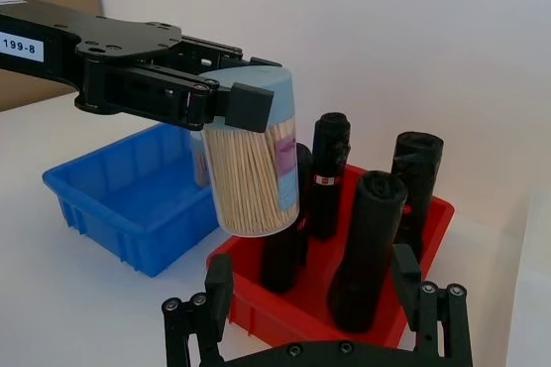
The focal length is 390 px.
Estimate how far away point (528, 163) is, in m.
0.484
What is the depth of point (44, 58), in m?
0.169
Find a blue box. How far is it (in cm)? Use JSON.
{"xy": [131, 195], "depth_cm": 53.6}
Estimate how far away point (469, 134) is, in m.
0.511
